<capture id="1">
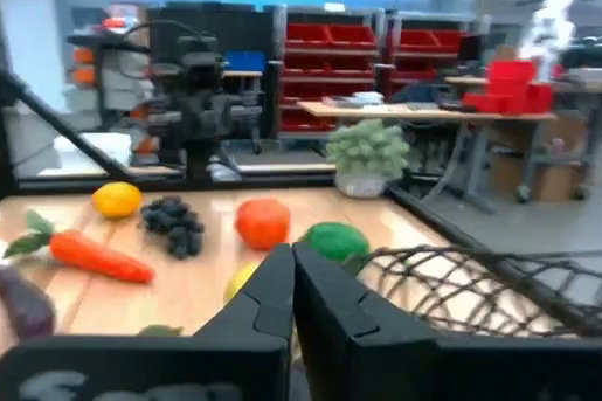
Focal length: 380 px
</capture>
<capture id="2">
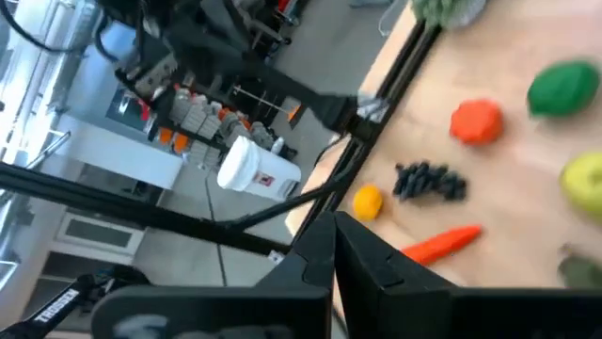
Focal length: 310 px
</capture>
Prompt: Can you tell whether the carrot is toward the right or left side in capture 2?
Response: right

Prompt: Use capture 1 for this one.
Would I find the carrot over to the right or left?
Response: left

